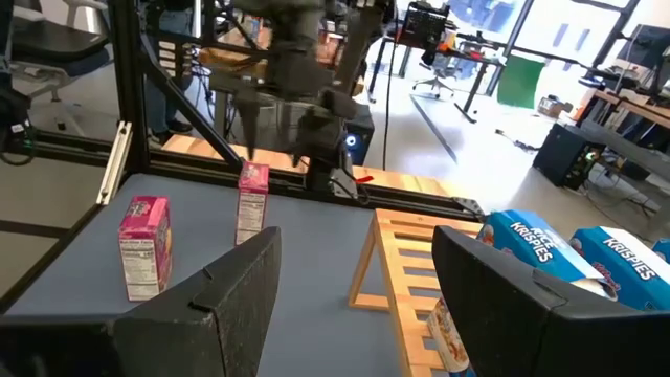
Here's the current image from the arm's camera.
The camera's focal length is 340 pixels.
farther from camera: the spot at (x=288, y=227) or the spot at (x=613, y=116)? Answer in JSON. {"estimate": "spot at (x=613, y=116)"}
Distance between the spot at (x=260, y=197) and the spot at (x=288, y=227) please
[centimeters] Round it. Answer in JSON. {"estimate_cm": 13}
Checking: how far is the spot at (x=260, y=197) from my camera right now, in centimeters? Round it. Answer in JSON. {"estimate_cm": 51}
